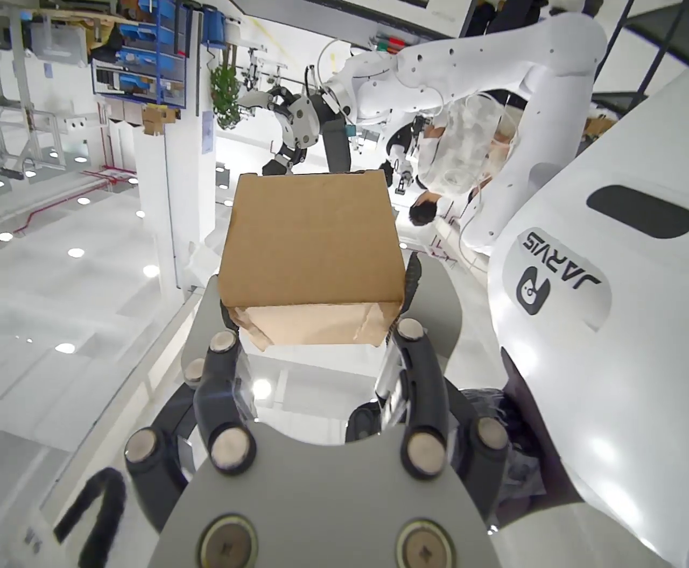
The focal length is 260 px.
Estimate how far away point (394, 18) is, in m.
0.67
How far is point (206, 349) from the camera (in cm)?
8.8
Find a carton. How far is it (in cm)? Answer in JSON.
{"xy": [312, 237], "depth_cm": 11.0}
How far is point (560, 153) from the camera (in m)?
0.34
